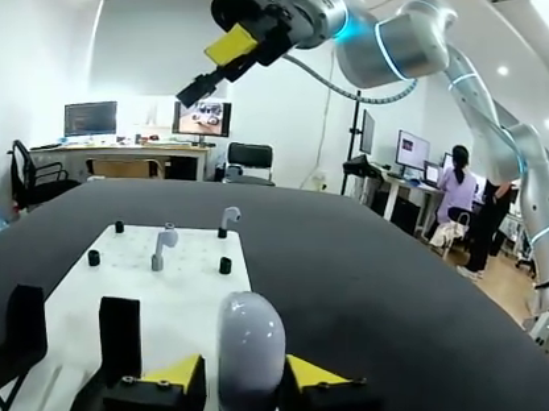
lens-to-surface at (331, 153) distance: 10 feet.
camera-nearest of the surface at (379, 107) and the earbud case at (250, 335): The earbud case at (250, 335).
foreground pick, the surface at (326, 279) vs the surface at (17, 182): The surface at (326, 279).
Distance (the earbud case at (250, 335), the surface at (292, 195)): 2 feet.
the surface at (9, 169) z-depth: 5 feet.
